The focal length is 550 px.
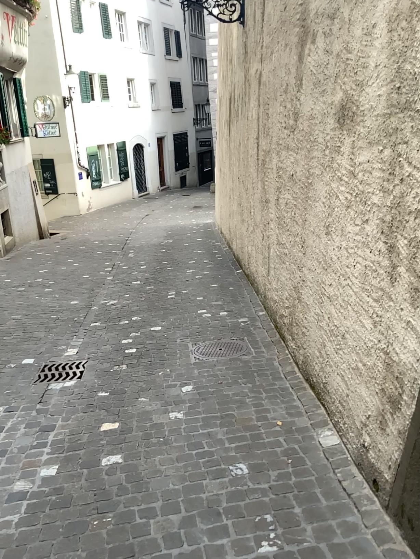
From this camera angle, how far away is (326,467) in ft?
8.56

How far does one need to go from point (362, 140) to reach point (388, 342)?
90cm

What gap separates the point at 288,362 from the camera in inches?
166

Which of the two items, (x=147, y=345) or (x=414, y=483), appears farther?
(x=147, y=345)

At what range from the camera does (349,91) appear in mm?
2565

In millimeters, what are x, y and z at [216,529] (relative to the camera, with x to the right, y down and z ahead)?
(27, 1026, 2251)

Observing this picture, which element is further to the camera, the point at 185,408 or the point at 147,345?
the point at 147,345

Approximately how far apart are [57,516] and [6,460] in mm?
720

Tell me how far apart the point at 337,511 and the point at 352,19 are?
2.19 m

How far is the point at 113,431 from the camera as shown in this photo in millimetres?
3263

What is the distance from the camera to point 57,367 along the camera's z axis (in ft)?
14.7

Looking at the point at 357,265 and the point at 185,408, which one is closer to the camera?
the point at 357,265

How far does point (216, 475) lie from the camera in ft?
8.73

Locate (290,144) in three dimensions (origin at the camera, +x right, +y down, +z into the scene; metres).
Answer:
(0.58, -0.96, 3.88)

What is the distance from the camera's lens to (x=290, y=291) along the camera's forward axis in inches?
161

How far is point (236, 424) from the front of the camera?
3212 mm

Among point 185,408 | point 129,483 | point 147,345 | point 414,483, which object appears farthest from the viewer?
point 147,345

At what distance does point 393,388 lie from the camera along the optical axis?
6.81ft

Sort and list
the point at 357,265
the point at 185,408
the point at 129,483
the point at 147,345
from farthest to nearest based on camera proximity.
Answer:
the point at 147,345, the point at 185,408, the point at 129,483, the point at 357,265

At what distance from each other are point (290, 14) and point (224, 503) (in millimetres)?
3240

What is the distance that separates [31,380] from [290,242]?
225cm

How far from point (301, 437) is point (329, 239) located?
108 centimetres

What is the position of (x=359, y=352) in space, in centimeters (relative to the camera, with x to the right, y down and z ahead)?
(68, 33, 246)
